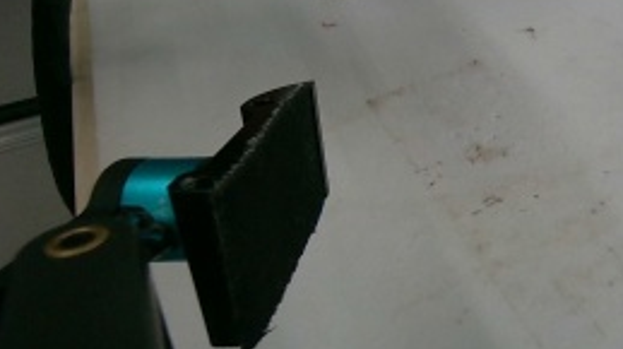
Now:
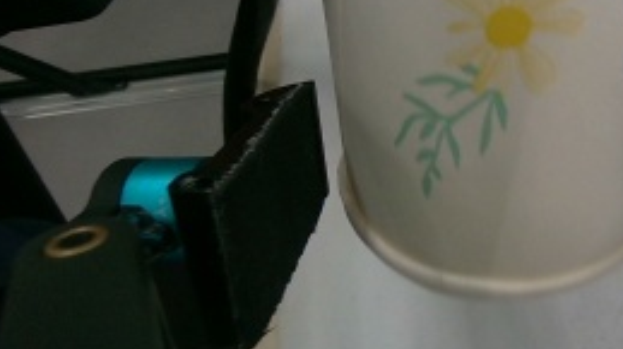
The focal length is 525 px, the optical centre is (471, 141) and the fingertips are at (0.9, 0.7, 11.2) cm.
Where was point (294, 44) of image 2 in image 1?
[104, 36]
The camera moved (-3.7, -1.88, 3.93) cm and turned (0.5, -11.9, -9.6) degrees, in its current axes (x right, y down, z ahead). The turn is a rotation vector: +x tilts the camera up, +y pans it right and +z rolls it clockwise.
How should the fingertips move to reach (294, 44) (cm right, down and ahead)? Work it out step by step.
In image 1: (104, 36)
Lens distortion: too large to triangulate
Depth by eye: about 32.9 cm
Right of the camera = (x - centre x) * depth / focal length = (294 - 471) * 32.9 / 525 = -11.1 cm
Down from the camera = (y - centre y) * depth / focal length = (44 - 141) * 32.9 / 525 = -6.1 cm
Offset = (right, down, depth) - fingertips = (-11.1, -6.1, 32.9) - (0.9, 0.7, 11.2) = (-12.0, -6.8, 21.7) cm
If I closed now, would that point be between the fingertips? no
